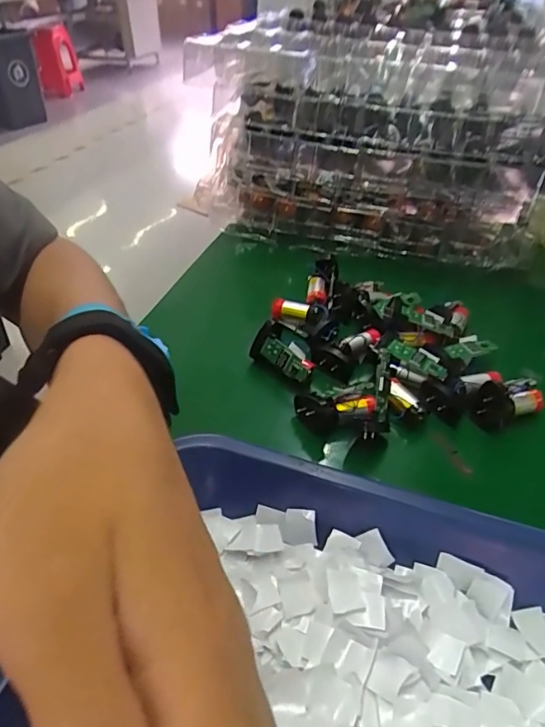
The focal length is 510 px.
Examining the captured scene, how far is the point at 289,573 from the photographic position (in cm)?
23.7

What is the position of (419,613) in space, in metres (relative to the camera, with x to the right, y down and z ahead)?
(0.066, 0.112, 0.228)

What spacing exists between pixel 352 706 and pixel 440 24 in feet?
2.00

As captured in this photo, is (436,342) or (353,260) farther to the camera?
(353,260)

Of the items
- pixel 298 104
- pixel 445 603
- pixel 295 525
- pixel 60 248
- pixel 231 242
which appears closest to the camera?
pixel 445 603

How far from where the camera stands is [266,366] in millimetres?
364

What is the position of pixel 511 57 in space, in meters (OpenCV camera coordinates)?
(0.211, -0.270, 0.452)

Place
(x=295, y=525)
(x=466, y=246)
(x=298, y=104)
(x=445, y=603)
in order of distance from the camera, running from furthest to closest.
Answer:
(x=466, y=246) → (x=298, y=104) → (x=295, y=525) → (x=445, y=603)

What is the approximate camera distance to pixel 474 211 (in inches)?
17.74

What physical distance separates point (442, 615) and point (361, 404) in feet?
0.44

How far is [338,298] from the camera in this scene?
0.41 m

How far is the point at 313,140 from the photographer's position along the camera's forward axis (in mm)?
435

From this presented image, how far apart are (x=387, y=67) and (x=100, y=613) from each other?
1.386 ft

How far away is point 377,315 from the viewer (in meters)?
0.40

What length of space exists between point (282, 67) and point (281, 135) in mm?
52

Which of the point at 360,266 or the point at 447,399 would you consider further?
the point at 360,266

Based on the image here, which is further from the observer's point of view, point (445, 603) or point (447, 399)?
point (447, 399)

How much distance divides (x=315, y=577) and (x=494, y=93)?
0.43 metres

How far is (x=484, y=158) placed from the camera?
41.1 cm

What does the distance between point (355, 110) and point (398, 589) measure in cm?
36.3

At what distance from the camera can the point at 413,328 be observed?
0.38m

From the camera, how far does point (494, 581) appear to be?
0.24 metres

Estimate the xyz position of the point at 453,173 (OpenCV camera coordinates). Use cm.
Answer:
(16.9, -17.7, 47.6)
